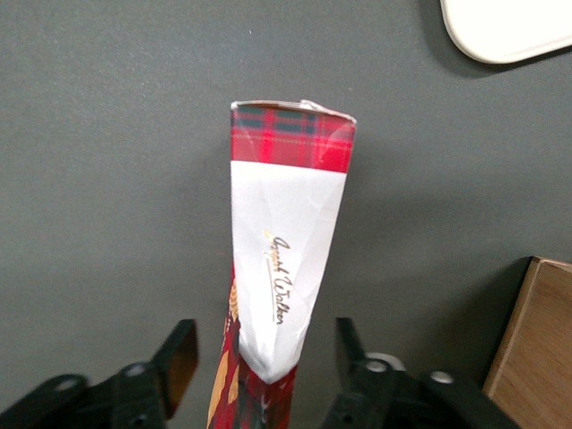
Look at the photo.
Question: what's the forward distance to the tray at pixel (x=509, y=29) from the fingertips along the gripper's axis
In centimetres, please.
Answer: I'd say 5.2 centimetres.

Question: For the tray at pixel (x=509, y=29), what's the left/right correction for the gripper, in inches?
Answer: Best guess: 5.3 inches to the right.

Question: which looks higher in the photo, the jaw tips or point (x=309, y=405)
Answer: In the photo, the jaw tips appear higher than point (x=309, y=405).

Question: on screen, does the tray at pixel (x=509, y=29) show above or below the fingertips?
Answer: In the picture, the tray at pixel (x=509, y=29) is above the fingertips.

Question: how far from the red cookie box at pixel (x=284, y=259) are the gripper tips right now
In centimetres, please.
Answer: Distance is 6.5 centimetres.

